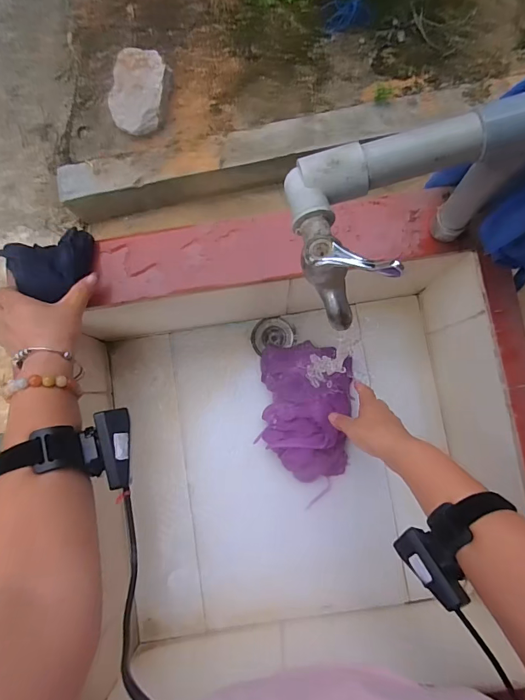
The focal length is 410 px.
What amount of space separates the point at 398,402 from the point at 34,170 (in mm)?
1531

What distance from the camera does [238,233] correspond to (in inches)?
19.40

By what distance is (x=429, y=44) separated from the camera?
137.0 centimetres

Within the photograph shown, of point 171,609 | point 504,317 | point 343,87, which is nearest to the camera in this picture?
point 504,317

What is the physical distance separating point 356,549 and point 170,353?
1.347 ft

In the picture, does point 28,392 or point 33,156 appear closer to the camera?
point 28,392

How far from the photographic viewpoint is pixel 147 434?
24.85 inches

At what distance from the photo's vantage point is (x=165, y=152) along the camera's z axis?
134.3 centimetres

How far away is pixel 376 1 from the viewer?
138.0 cm

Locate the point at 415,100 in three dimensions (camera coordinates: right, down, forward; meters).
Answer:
(0.499, -0.814, 1.336)

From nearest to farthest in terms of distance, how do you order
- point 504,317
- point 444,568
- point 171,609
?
point 444,568
point 504,317
point 171,609

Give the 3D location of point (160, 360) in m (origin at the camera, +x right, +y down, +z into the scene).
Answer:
(-0.163, 0.016, 0.652)

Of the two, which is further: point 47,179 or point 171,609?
point 47,179

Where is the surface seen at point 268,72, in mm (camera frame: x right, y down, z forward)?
(20, -947, 1398)

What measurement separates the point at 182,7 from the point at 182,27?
6.6 cm

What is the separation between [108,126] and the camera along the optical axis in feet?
4.58

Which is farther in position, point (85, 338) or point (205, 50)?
point (205, 50)

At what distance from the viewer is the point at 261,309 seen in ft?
2.11

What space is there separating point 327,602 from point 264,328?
420 millimetres

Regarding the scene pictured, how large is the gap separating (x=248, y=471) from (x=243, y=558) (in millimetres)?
131

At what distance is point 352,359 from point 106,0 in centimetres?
165.2

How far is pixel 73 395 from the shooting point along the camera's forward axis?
0.38 metres

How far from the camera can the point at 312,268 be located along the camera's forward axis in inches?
9.83
